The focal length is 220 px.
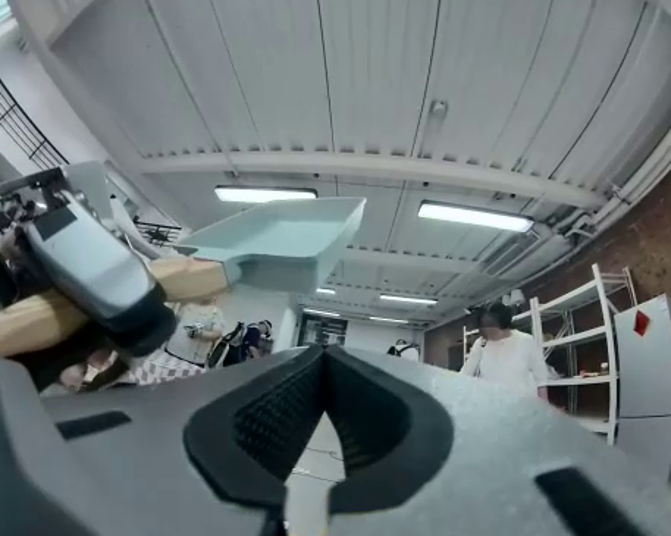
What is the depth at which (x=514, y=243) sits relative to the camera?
94.38 inches

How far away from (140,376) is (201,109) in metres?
2.408

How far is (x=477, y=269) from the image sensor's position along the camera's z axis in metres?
3.345

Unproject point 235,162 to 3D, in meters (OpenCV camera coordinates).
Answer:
(-1.024, -1.068, 1.957)

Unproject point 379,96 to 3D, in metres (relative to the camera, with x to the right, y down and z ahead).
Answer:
(0.351, -1.273, 1.344)

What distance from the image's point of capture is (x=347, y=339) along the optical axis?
5.596 m

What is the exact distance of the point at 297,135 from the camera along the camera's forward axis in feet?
5.844

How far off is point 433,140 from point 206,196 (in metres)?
3.034

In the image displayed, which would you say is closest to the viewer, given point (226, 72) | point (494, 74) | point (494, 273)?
point (494, 74)

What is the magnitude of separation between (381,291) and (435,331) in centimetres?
192.7

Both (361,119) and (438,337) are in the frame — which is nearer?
(361,119)

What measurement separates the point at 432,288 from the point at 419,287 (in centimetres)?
29.2

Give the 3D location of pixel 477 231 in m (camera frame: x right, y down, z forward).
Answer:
(1.928, -0.449, 2.680)

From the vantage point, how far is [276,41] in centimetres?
100.4

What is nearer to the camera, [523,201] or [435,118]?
[435,118]

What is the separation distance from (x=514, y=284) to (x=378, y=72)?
3.847 meters

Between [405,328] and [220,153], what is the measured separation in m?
5.583

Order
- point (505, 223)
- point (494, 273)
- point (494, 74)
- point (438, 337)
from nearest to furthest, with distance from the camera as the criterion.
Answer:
point (494, 74) < point (505, 223) < point (494, 273) < point (438, 337)

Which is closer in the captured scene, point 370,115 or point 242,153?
point 370,115

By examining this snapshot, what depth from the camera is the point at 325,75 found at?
123.6 centimetres

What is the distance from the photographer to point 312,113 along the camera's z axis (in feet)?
5.083

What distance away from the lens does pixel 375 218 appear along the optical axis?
2.800 metres

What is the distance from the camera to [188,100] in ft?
4.679
